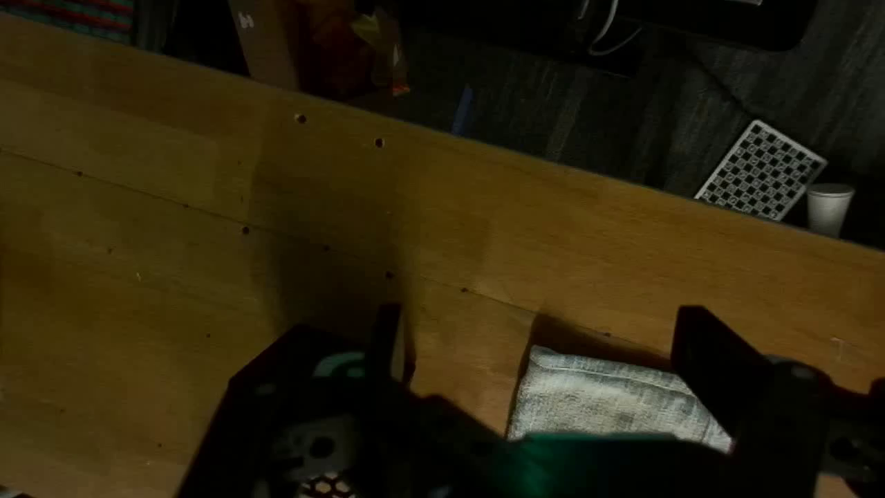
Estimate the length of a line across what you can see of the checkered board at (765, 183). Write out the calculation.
True size ≈ 20.3 cm
Edges: (726, 153), (795, 206)
Apparent size = √((795 - 726)² + (206 - 153)²) = 87 px
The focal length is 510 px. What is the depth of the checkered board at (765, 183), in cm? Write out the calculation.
Distance = focal length · true size / apparent size = 510 · 20.3 / 87 = 119.0 cm
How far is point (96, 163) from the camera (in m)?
0.544
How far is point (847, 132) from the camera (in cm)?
113.6
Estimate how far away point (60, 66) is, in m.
0.526
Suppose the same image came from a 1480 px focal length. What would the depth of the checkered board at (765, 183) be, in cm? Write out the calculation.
Distance = focal length · true size / apparent size = 1480 · 20.3 / 87 = 345.3 cm
